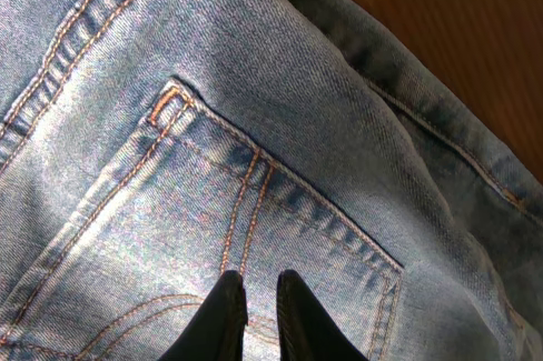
Is a small rightward camera yaw a good way to centre the denim at (177, 126)?
=> No
If the robot must leave behind whichever item appears nearer the top of the photo, which of the denim at (177, 126) or the stitched back pocket at (195, 210) does it take?
=> The stitched back pocket
